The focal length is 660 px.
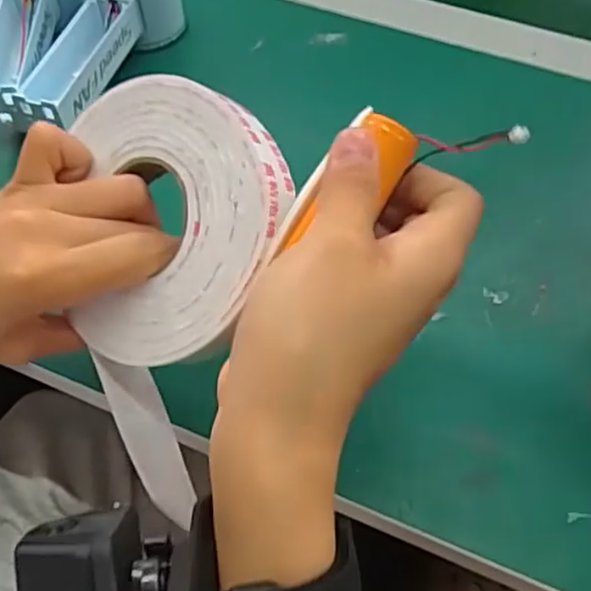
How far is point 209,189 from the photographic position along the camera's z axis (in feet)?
0.76

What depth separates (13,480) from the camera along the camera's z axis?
0.43 m

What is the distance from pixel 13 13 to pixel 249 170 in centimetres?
27.3

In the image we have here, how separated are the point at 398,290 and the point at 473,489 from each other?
13.9 cm

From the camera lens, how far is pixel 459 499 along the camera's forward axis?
0.28 meters

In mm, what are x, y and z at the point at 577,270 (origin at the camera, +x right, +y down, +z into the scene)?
(143, -13, 331)

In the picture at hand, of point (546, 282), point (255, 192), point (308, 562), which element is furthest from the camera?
point (546, 282)

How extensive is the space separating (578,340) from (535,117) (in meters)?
0.16

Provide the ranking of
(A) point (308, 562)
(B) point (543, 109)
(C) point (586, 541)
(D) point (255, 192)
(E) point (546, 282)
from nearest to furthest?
(A) point (308, 562) < (D) point (255, 192) < (C) point (586, 541) < (E) point (546, 282) < (B) point (543, 109)

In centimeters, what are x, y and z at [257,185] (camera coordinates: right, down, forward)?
(-1.3, -3.8, 22.2)

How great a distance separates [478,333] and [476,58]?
200 millimetres

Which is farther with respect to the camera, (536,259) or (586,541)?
(536,259)

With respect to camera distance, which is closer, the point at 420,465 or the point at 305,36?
the point at 420,465

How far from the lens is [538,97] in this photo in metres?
0.40

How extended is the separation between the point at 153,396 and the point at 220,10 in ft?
0.96

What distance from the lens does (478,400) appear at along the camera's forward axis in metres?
0.29

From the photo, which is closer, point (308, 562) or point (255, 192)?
point (308, 562)

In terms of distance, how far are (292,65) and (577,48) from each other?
18.6 centimetres

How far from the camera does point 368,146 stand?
0.683ft

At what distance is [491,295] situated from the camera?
323mm

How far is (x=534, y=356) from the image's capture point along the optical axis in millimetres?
305

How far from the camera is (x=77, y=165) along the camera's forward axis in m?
0.25

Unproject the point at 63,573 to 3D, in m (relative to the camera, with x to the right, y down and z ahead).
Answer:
(-0.057, 0.068, 0.167)
